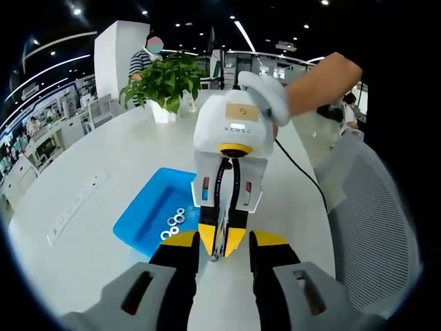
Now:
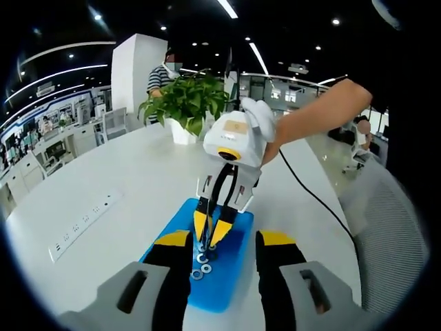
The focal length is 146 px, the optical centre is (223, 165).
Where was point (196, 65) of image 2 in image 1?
[180, 45]
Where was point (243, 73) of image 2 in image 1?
[229, 51]
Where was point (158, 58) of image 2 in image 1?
[139, 43]
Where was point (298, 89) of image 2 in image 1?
[287, 67]
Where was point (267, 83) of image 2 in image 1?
[254, 61]
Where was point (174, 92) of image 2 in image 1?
[152, 75]
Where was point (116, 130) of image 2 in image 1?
[102, 118]
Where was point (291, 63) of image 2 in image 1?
[279, 41]
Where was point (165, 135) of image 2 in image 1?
[147, 116]
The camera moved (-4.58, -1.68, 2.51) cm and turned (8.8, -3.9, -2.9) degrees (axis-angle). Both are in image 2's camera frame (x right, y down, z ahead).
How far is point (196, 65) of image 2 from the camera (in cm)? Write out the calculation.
Match in image 1: (180, 45)
Lens distortion: too large to triangulate
Depth ≈ 452.0 cm
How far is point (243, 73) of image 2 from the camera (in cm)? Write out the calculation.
Match in image 1: (229, 51)
Lens distortion: too large to triangulate
Depth ≈ 530.6 cm
